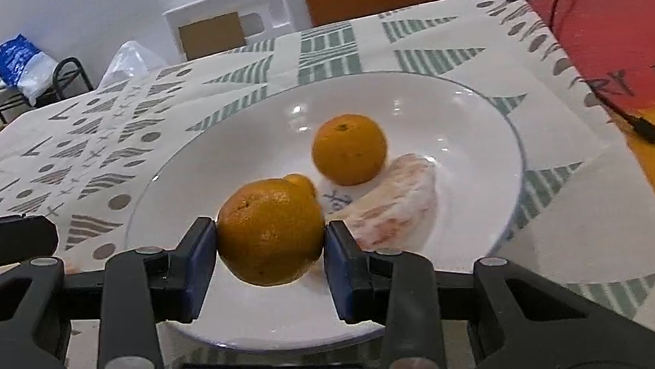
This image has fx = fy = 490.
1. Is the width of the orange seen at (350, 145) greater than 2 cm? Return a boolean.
True
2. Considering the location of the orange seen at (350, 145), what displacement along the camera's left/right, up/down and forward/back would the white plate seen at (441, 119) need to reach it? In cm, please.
Left: 5.2 cm, down: 1.4 cm, back: 0.2 cm
